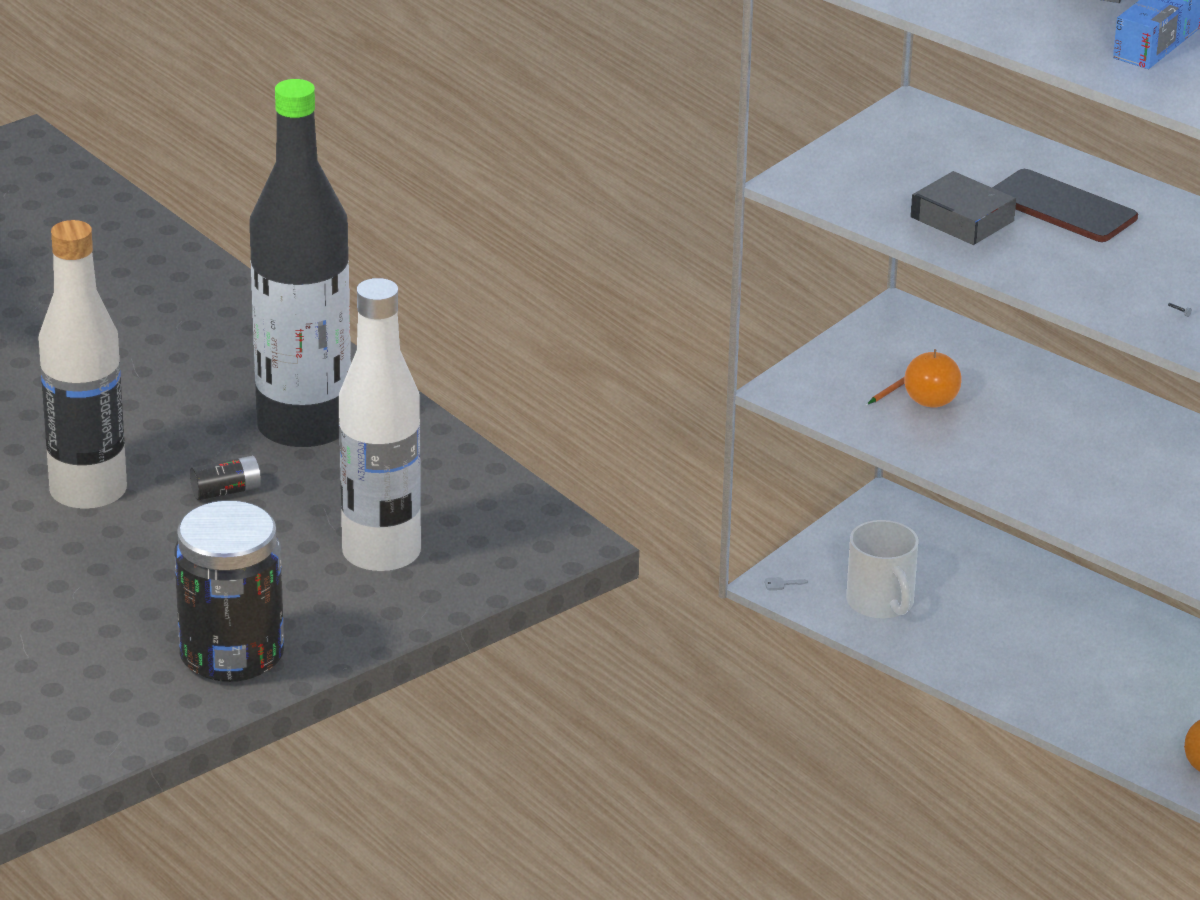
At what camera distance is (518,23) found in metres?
5.684

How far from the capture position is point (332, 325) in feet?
10.011

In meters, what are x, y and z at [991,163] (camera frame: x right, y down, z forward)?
(0.425, -0.311, 4.252)

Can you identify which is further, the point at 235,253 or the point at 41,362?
the point at 235,253

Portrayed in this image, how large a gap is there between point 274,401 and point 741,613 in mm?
1465

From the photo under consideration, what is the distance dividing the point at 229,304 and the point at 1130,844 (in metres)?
1.334

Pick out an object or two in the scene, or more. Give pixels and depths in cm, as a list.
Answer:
- bottle (299, 284): 301.9 cm

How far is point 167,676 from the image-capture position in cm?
284.6

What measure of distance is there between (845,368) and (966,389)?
0.456 ft

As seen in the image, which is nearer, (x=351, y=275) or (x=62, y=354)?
(x=62, y=354)

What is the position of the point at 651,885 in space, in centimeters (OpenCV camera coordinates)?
(5.4, 45.2, 406.5)

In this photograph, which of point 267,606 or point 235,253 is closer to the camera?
point 267,606

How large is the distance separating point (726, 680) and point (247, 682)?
5.168 ft

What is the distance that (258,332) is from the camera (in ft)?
10.052

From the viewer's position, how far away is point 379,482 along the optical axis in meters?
2.917

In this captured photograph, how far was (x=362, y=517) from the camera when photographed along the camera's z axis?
9.639ft

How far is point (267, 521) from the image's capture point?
281.2cm

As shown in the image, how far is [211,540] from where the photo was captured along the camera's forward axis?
2.791 meters
